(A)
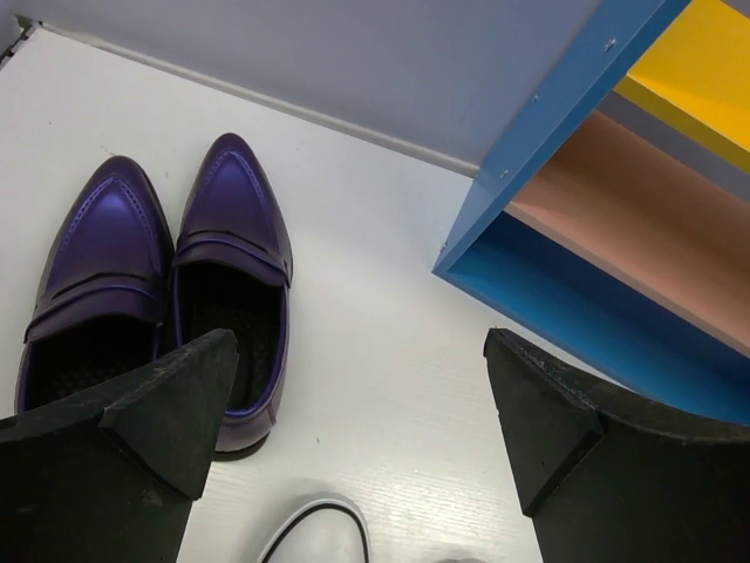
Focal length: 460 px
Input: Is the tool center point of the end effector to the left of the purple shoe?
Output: no
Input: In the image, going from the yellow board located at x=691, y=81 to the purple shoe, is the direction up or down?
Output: down
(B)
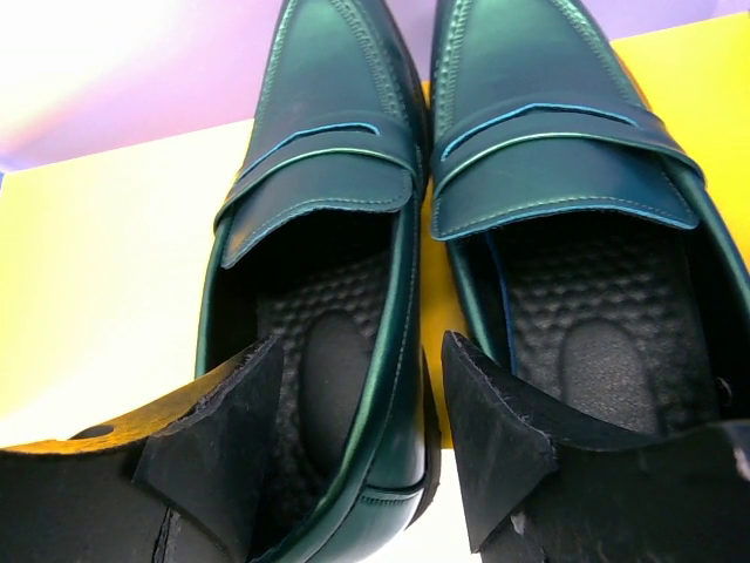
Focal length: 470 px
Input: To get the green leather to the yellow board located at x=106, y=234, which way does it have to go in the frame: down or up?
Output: down
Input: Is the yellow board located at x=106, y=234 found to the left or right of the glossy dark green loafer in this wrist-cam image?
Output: left
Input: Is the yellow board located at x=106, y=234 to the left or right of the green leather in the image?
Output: left
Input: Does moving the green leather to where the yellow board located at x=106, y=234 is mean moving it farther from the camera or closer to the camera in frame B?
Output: farther
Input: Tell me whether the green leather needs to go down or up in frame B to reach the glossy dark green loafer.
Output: down
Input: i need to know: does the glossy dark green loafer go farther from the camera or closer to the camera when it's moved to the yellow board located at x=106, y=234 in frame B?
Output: farther
